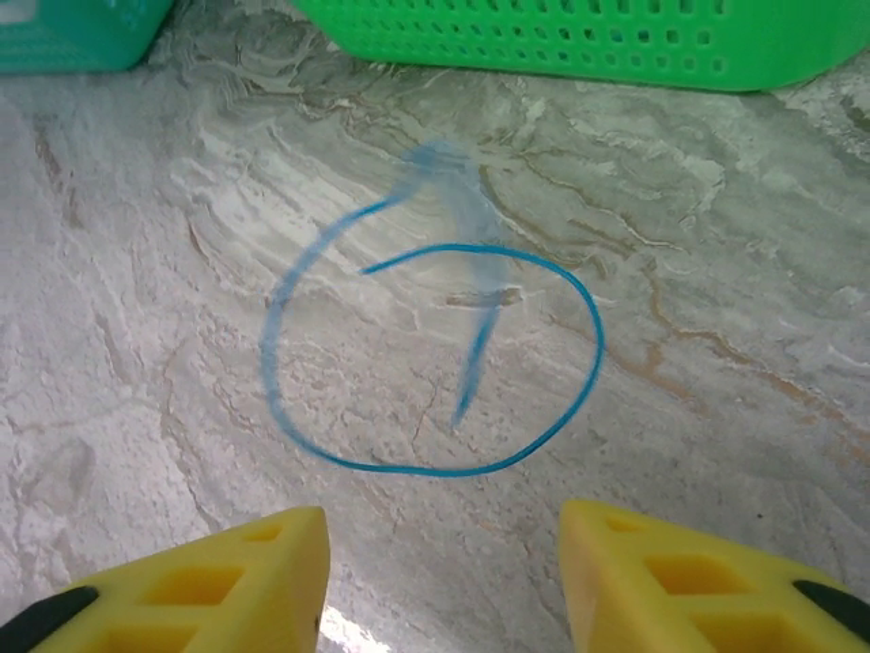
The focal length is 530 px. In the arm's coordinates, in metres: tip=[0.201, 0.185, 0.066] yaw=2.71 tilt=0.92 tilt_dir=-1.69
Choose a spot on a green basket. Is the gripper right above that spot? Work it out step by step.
Green basket: pixel (696, 44)
Where the gripper would land: (519, 538)
Gap right in the image ≈ 0.064 m
Gap up in the image ≈ 0.113 m
Image right, in the arm's axes = (cos(yaw), sin(yaw)) = (cos(2.71), sin(2.71)) = (-0.908, 0.418)
Image up, in the arm's axes = (-sin(yaw), cos(yaw)) = (-0.418, -0.908)
Move = gap right · image right + gap up · image up = 0.064 · (-0.908, 0.418) + 0.113 · (-0.418, -0.908) = (-0.105, -0.076) m
New position = tip + move = (0.201, 0.185) + (-0.105, -0.076) = (0.096, 0.109) m
Length of the move = √((-0.105)² + (-0.076)²) = 0.130 m
Lined up (within 0.02 m)? 0.130 ≥ 0.02, so no
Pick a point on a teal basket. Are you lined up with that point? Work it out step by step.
Teal basket: pixel (46, 34)
Where the gripper would land: (519, 538)
Gap right in the image ≈ -0.211 m
Gap up in the image ≈ 0.242 m
Image right, in the arm's axes = (cos(yaw), sin(yaw)) = (cos(2.71), sin(2.71)) = (-0.908, 0.418)
Image up, in the arm's axes = (-sin(yaw), cos(yaw)) = (-0.418, -0.908)
Move = gap right · image right + gap up · image up = -0.211 · (-0.908, 0.418) + 0.242 · (-0.418, -0.908) = (0.090, -0.308) m
New position = tip + move = (0.201, 0.185) + (0.090, -0.308) = (0.291, -0.123) m
Length of the move = √(0.090² + (-0.308)²) = 0.321 m
Lined up (within 0.02 m)? 0.321 ≥ 0.02, so no
